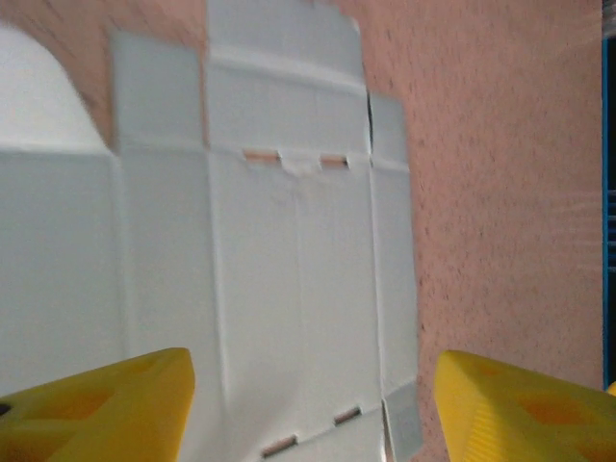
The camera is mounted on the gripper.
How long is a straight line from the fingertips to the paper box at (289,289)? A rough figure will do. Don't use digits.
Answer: One hundred two millimetres.
